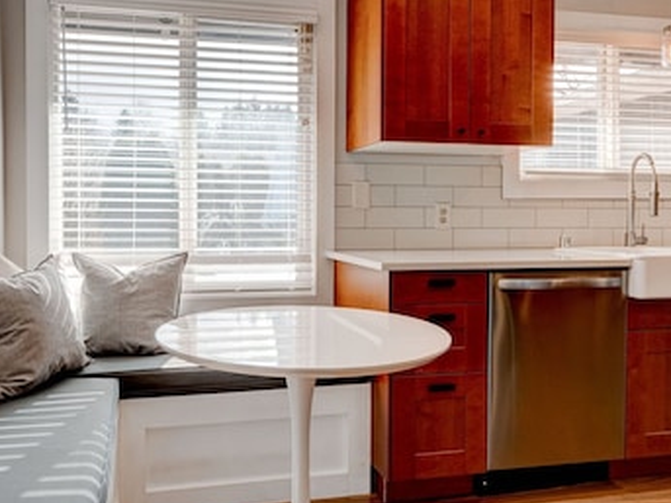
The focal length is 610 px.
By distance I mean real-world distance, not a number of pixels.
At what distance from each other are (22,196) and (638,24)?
3.18m

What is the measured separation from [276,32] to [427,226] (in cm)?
117

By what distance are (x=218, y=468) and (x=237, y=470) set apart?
8 centimetres

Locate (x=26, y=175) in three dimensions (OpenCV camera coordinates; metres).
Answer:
(-1.31, -0.32, 2.45)

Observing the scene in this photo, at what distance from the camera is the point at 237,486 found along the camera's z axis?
7.62 ft

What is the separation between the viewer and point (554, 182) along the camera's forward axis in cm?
322

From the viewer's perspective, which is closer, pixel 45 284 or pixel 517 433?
pixel 45 284

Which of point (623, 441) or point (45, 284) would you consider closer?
point (45, 284)

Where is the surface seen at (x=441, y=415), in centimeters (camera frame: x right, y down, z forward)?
(39, 62, 243)

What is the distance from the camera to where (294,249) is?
286 centimetres

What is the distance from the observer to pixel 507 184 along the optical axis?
3136mm

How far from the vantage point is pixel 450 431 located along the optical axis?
96.5 inches

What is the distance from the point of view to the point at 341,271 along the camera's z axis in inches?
112

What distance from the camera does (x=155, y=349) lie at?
2389 mm

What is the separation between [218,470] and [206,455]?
0.08 metres

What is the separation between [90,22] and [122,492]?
190cm

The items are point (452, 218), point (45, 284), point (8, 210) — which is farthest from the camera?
point (452, 218)

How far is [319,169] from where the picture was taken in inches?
112

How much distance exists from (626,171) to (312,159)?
5.69ft

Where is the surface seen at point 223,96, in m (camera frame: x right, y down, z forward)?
(-0.51, -0.70, 2.69)

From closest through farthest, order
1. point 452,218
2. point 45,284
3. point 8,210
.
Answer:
point 45,284
point 8,210
point 452,218

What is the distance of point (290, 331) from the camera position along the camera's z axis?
1.77 metres
